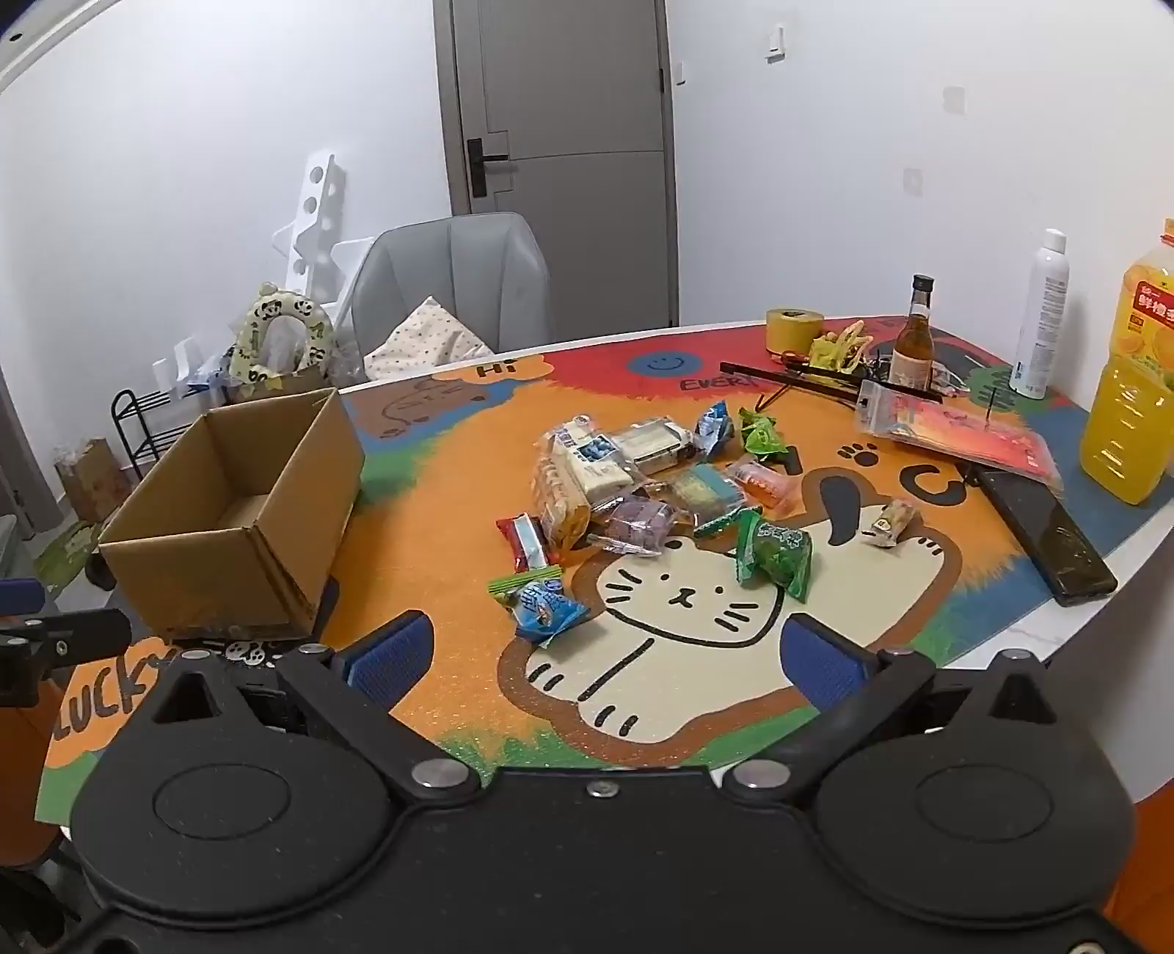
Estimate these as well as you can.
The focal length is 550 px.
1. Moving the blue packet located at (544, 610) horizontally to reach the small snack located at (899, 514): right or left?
right
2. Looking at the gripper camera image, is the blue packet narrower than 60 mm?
yes
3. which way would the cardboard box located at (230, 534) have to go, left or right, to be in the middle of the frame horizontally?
right
